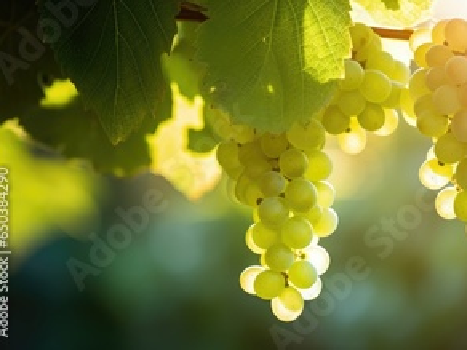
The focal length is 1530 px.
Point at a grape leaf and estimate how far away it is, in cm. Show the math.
Position in the image: (90, 136)
Opposite edges: (19, 119), (147, 151)
Span in pixels = sqrt((147 - 19)^2 + (151 - 119)^2) = 132 px
True span ≈ 9.7 cm
Depth = focal length * true span / span in pixels = 1530 * 9.7 / 132 = 112.4 cm
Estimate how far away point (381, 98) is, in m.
0.893
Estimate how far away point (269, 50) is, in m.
0.845
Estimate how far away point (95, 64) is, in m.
0.855
